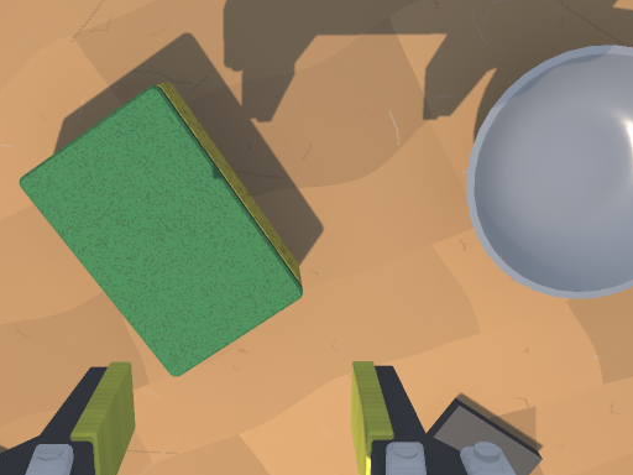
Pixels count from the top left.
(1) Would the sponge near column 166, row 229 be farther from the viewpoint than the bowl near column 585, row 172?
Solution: no
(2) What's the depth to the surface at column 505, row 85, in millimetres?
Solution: approx. 272 mm
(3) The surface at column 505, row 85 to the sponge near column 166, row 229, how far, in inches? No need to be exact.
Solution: approx. 6 in
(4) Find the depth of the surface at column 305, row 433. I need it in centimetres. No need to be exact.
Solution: approx. 31 cm
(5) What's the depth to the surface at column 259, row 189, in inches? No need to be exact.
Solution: approx. 11 in
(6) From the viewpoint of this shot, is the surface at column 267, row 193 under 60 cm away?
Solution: yes
